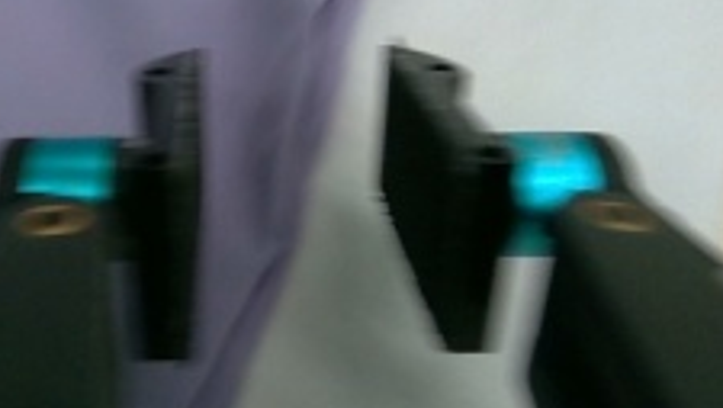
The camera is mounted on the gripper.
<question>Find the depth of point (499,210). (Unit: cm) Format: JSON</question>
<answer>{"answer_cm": 8.2}</answer>
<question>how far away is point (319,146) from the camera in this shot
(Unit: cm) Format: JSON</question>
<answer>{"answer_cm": 12.5}</answer>
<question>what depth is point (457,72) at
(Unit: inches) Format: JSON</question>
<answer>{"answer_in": 3.8}</answer>
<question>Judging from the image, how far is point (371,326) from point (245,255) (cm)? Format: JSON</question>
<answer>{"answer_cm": 2.4}</answer>
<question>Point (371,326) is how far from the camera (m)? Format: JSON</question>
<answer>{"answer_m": 0.117}</answer>
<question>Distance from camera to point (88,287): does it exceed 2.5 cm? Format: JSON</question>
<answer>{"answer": true}</answer>
